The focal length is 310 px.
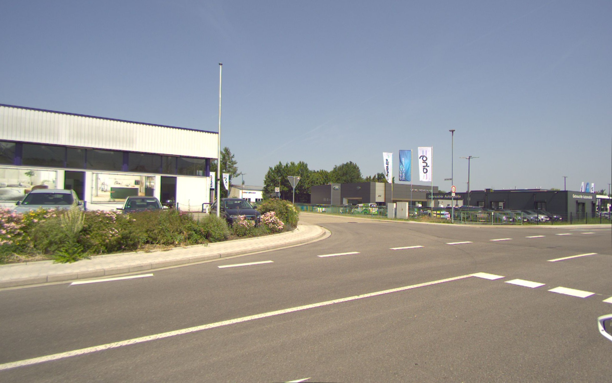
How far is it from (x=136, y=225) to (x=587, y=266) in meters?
12.1

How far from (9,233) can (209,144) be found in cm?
1872

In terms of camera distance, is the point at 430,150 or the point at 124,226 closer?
the point at 124,226

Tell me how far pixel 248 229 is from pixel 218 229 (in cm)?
181

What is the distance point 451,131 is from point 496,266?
70.4ft

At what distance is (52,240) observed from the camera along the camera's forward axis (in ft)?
27.2

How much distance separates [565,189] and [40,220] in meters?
53.6

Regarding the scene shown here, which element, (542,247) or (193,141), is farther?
(193,141)

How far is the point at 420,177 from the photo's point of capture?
1350 inches

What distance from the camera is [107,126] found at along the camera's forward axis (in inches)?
884

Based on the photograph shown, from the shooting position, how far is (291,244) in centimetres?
1137

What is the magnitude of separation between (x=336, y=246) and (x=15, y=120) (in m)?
22.4

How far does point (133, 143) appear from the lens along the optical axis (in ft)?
76.5

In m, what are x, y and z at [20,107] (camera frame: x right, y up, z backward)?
(-18.40, 5.30, -20.07)

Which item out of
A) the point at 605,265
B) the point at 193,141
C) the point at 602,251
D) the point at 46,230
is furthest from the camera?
the point at 193,141

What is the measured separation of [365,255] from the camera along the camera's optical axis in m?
9.02

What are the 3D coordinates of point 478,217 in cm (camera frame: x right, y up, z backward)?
(1576, -214, -2912)

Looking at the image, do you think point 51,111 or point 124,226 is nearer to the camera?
point 124,226

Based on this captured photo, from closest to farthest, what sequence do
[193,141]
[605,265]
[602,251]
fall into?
[605,265]
[602,251]
[193,141]

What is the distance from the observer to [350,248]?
10.4 metres

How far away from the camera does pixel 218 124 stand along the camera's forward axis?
39.8 feet

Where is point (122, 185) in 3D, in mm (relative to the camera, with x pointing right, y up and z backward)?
(-13832, 561, -23321)

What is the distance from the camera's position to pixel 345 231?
1599cm
